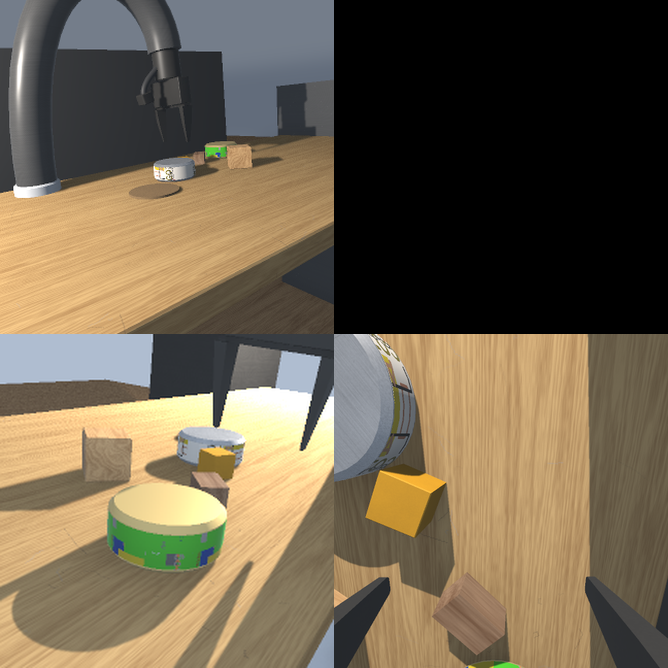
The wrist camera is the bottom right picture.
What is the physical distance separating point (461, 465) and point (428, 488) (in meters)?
0.030

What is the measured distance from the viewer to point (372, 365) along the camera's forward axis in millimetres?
110

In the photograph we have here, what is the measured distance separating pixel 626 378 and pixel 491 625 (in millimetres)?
170

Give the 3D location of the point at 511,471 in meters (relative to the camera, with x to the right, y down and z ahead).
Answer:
(0.007, -0.019, 0.154)

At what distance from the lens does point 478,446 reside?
151 millimetres

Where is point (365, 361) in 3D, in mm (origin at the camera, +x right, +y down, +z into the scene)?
(-60, -62, 110)

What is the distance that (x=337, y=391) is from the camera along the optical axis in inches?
4.48

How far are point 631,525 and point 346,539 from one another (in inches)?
7.72

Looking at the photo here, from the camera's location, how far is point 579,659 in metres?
0.191

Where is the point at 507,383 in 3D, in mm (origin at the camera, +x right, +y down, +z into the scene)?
(4, -68, 141)

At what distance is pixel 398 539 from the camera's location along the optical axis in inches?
6.75

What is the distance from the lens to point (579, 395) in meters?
0.140

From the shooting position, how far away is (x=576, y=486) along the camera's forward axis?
0.154 meters

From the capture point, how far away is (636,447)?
0.146 m

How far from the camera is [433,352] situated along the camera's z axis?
13.9 centimetres

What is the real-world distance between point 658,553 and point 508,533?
0.342ft

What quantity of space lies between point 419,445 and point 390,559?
3.34 inches
